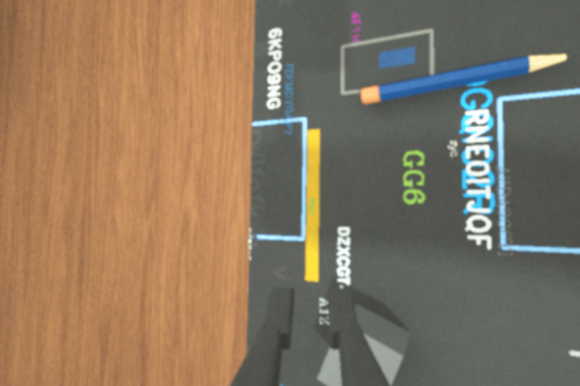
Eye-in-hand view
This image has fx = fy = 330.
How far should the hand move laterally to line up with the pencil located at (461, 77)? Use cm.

9 cm right

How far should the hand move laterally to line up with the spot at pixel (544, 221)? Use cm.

13 cm right

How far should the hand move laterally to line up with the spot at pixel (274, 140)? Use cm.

3 cm left

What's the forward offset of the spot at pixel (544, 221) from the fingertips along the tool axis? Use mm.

73 mm

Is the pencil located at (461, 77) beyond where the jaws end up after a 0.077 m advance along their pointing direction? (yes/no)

yes

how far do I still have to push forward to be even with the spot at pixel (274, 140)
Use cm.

16 cm

